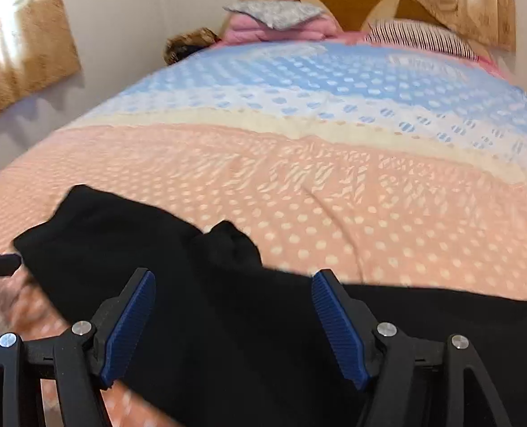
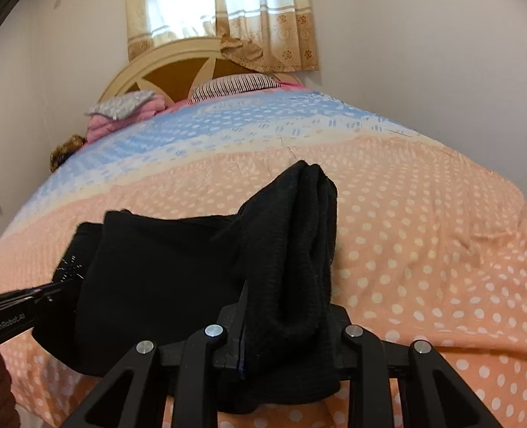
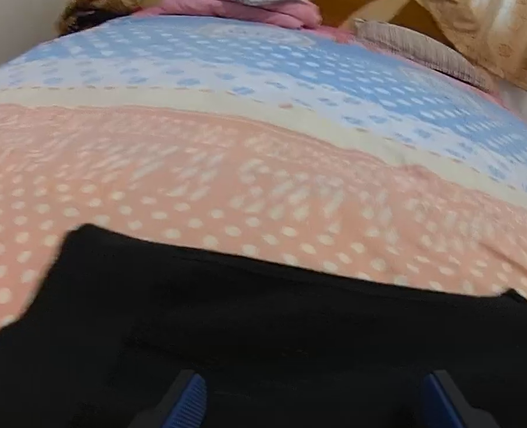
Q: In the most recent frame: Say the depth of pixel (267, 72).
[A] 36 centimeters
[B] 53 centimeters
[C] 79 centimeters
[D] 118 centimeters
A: [B]
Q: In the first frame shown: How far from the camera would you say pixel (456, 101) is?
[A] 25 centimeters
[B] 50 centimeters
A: [B]
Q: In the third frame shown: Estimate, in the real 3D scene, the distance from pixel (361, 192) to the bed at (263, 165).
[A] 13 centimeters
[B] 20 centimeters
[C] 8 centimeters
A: [C]
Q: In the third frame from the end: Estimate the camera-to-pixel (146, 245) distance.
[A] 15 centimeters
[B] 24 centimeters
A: [B]
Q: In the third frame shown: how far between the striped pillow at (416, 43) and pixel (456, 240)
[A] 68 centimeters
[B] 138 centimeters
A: [B]
